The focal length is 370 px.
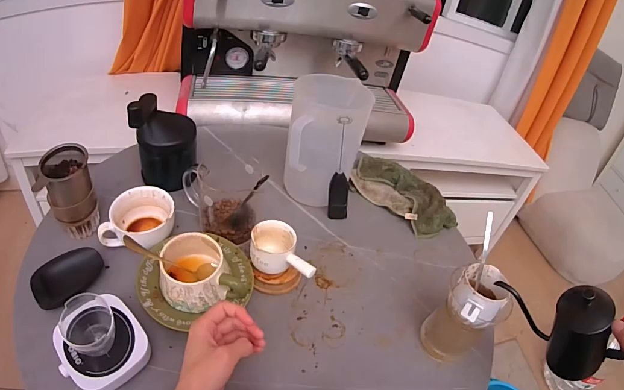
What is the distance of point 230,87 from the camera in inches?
36.39

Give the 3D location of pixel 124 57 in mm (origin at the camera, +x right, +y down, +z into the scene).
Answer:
(-640, -475, 1091)

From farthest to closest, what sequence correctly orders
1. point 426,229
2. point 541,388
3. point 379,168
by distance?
point 541,388, point 379,168, point 426,229

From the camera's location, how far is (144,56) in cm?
114.9

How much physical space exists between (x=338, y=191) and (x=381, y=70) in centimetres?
61.0

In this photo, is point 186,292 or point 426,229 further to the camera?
point 426,229

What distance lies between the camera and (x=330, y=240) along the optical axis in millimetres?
619

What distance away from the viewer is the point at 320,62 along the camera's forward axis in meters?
1.071

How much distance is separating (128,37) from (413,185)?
0.997m

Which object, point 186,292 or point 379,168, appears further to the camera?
point 379,168

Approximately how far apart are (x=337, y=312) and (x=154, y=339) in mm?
258

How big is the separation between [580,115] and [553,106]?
45.6cm

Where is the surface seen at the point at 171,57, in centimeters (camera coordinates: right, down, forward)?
(-50.6, -49.7, 119.7)

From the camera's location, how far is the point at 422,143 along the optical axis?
3.868 ft

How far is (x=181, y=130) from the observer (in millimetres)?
621

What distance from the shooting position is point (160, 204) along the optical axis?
56.5 cm

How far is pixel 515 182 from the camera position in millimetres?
1435

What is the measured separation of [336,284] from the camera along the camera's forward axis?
54.9 cm

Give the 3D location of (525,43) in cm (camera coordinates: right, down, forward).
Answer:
(101.9, -76.4, 148.8)

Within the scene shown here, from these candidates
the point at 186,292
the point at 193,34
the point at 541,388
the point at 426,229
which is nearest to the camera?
the point at 186,292

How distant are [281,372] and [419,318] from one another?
22.4 cm

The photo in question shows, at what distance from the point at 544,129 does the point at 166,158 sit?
1.744m

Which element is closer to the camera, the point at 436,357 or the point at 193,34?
the point at 436,357
